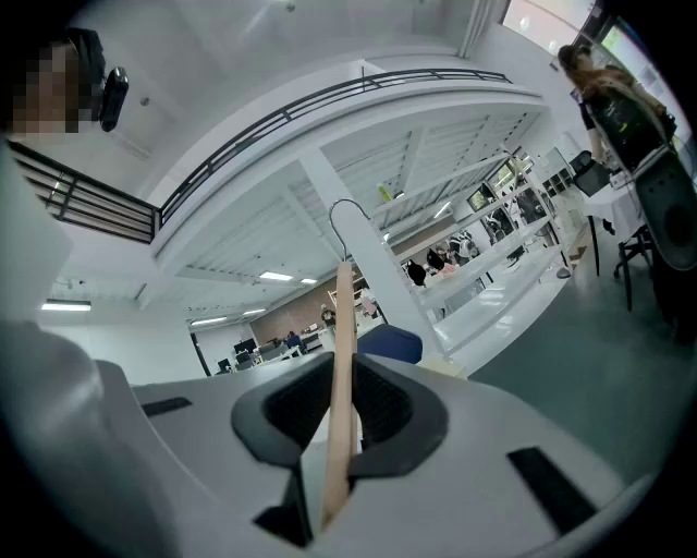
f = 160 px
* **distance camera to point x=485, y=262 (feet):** 4.0
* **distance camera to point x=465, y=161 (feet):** 9.9
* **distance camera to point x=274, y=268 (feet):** 13.1
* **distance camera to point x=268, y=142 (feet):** 4.2
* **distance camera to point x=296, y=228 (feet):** 9.5
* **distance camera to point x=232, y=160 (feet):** 4.3
